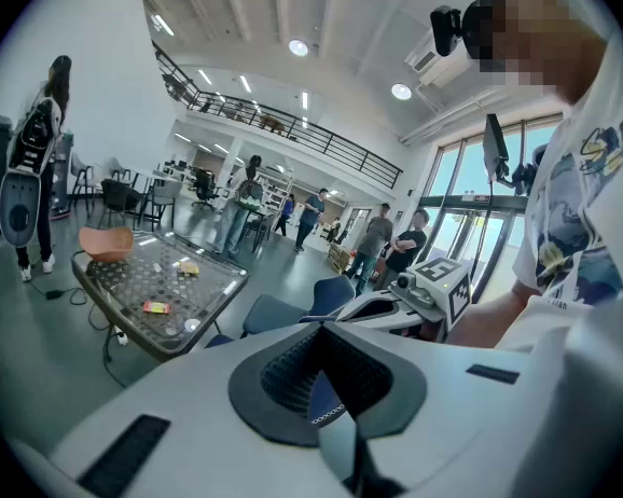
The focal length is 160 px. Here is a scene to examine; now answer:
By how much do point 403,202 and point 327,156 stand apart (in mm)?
2676

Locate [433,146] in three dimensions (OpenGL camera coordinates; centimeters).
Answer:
(343.3, 289.2, -341.0)

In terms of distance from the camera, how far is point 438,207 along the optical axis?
3.162 m

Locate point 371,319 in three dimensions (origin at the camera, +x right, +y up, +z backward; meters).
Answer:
(0.072, -0.087, -0.183)

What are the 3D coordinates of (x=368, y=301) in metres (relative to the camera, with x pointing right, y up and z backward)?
(0.077, -0.072, -0.211)

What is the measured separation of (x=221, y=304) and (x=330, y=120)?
5.930 m

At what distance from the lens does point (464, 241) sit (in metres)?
2.306

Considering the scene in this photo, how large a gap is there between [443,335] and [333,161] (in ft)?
17.061

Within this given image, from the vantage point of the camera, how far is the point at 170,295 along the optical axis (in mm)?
503

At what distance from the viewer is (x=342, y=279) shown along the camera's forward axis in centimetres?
102.8

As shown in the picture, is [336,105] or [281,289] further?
[336,105]

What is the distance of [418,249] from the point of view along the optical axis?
7.300ft

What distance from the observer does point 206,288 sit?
25.41 inches

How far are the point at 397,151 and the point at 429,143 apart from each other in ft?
3.954

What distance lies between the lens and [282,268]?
2.969 metres

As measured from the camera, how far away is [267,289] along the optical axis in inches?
85.50

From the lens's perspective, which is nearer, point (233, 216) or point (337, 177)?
point (233, 216)

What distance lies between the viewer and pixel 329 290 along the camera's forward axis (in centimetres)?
105.0

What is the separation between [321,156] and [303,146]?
2.100 ft

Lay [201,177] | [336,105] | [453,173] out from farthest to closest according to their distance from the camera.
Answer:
[336,105], [201,177], [453,173]

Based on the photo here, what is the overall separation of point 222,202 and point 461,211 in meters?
6.067

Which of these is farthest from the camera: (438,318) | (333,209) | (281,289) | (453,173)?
(333,209)

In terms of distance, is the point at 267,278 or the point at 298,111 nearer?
the point at 267,278
